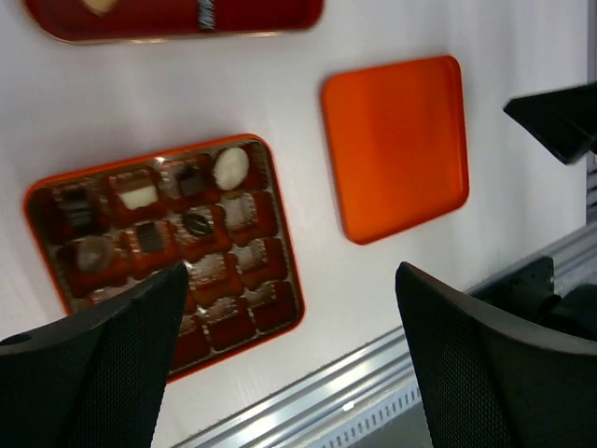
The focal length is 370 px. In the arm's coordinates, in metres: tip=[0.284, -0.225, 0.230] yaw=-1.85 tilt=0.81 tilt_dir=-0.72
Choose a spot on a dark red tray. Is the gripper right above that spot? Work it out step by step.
Dark red tray: at (140, 19)
Where the gripper would land: (202, 213)
Error right in the picture ~ -0.042 m
Error up in the picture ~ 0.160 m
Picture right, in the arm's axes = (cos(yaw), sin(yaw)) = (cos(-1.85), sin(-1.85)) = (-0.276, -0.961)
Picture up, in the arm's axes = (-sin(yaw), cos(yaw)) = (0.961, -0.276)
Move = error right * picture right + error up * picture up = -0.042 * (-0.276, -0.961) + 0.160 * (0.961, -0.276) = (0.165, -0.004) m
New position = tip + move = (0.284, -0.225) + (0.165, -0.004) = (0.449, -0.229) m
Distance to move = sqrt(0.165**2 + (-0.004)**2) = 0.165 m
Lined up (within 0.02 m)? 0.165 >= 0.02, so no
